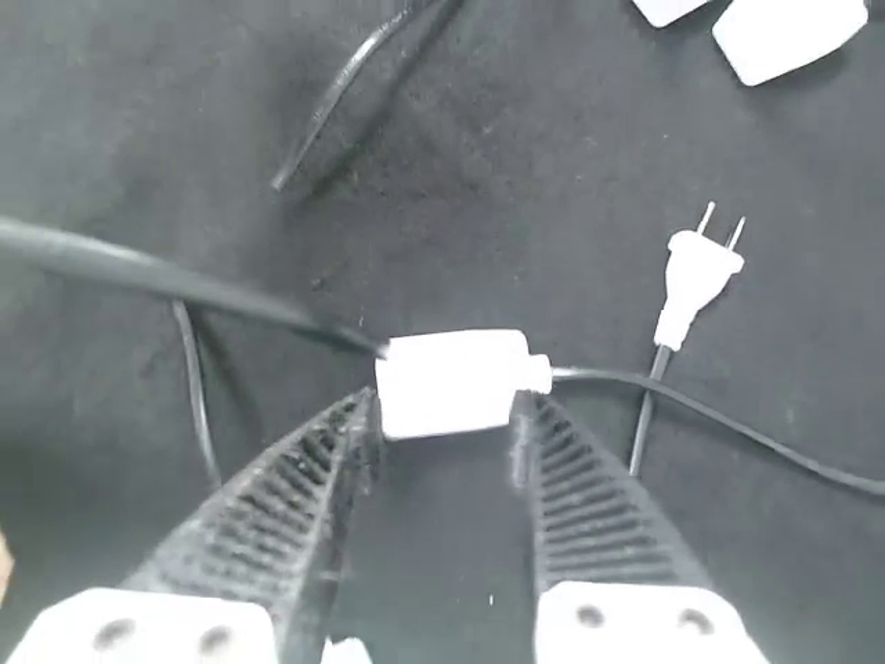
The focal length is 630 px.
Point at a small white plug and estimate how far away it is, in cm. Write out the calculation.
Location: (701, 266)
Edge pixels: (670, 257), (718, 295)
Apparent size = √((718 − 670)² + (295 − 257)²) = 61 px
Actual size ≈ 2.1 cm
Distance = focal length × actual size ÷ apparent size = 630 × 2.1 ÷ 61 = 21.7 cm
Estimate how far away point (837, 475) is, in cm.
21.1
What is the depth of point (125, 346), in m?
0.209
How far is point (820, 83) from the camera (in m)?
0.241
